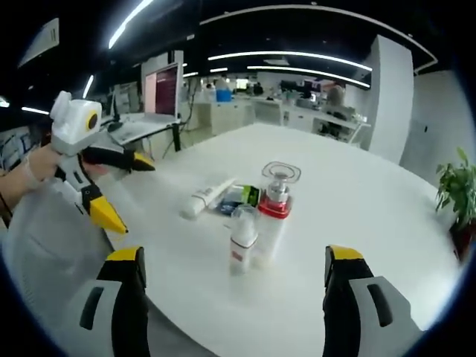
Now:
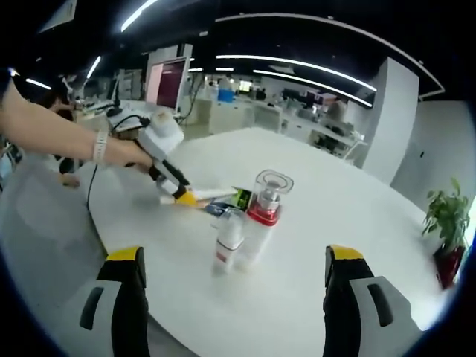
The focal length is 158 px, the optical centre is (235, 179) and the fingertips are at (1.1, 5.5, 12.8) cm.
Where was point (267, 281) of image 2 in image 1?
[285, 275]
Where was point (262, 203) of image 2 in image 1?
[271, 196]
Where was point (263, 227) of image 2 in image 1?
[276, 220]
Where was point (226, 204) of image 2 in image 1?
[236, 202]
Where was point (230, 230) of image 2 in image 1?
[242, 228]
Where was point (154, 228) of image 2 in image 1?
[168, 233]
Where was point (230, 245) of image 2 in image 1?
[244, 243]
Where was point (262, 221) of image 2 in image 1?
[273, 214]
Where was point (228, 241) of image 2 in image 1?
[242, 239]
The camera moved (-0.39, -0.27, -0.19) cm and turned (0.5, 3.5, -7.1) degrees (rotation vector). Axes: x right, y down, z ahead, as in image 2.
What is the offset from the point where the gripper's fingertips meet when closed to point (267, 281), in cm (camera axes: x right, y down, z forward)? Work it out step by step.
Same point in image 1: (285, 275)
Lens distortion: too large to triangulate
Depth by eye: about 21.6 cm
Right of the camera: about 5.2 cm
Down from the camera: about 16.8 cm
Offset = (right, down, depth) - fingertips = (5.2, 16.8, 21.6) - (1.1, 5.5, 12.8) = (4.1, 11.3, 8.8) cm
Would closing now pinch that exact spot? no
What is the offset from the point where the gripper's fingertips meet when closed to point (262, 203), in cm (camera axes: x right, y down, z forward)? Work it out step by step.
Same point in image 1: (271, 196)
Lens distortion: small
Without the rotation = (271, 196) rotated by (-0.5, -3.5, 7.1) degrees = (259, 201)
Shift in x = 259 - 262 = -3 px, too small to triangulate
Depth by eye: about 17.0 cm
Right of the camera = (x - centre x) * depth / focal length = (262 - 235) * 17.0 / 158 = 2.9 cm
Down from the camera = (y - centre y) * depth / focal length = (203 - 179) * 17.0 / 158 = 2.6 cm
Offset = (right, down, depth) - fingertips = (2.9, 2.6, 17.0) - (1.1, 5.5, 12.8) = (1.8, -2.9, 4.2) cm
Would closing now pinch that exact spot? no
